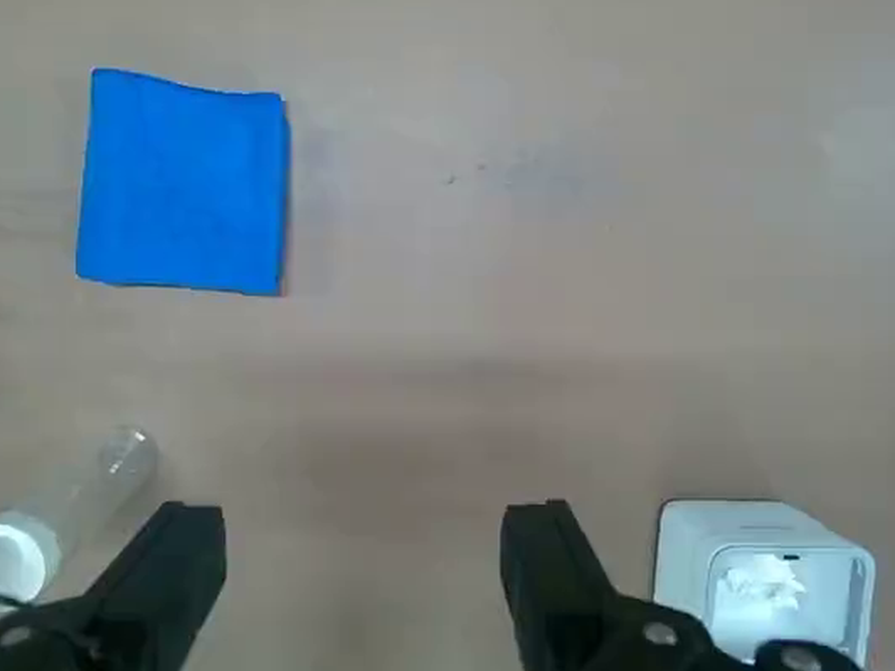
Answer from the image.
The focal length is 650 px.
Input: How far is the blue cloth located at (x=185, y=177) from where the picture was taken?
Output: about 600 mm
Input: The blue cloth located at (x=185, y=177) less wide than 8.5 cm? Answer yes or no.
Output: no
